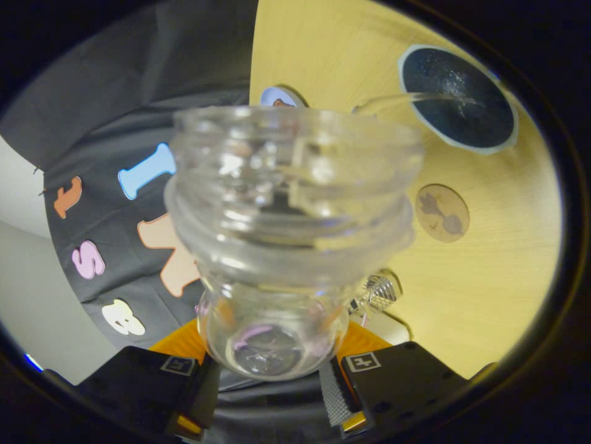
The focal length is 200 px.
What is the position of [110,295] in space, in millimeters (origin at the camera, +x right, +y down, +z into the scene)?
(-806, 371, 546)

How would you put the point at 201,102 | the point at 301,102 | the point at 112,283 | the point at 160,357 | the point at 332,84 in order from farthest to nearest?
the point at 201,102 → the point at 112,283 → the point at 301,102 → the point at 332,84 → the point at 160,357

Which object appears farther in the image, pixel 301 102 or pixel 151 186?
pixel 151 186

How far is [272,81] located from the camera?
1.152 ft

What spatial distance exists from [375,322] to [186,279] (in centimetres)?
65.9

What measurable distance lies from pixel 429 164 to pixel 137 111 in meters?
1.177

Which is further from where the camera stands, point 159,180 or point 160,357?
point 159,180

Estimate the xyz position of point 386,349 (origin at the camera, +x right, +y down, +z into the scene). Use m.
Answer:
(0.048, 0.071, 0.073)

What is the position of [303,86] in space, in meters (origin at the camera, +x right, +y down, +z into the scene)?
(0.024, -0.292, 0.296)

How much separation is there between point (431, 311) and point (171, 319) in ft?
2.864

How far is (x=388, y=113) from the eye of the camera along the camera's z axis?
0.208 metres

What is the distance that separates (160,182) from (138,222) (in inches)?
8.41

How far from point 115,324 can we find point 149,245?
525mm

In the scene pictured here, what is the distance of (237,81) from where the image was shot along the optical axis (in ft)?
2.307

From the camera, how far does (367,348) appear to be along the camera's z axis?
8.4cm

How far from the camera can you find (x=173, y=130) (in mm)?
680

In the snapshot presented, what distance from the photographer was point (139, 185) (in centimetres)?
65.0

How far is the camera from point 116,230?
1.979ft

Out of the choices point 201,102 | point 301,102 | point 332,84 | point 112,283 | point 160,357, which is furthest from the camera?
point 201,102

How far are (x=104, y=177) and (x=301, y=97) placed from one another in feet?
3.087

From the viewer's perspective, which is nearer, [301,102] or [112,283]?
[301,102]

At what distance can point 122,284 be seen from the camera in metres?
0.573

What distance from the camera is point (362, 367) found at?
0.202 feet
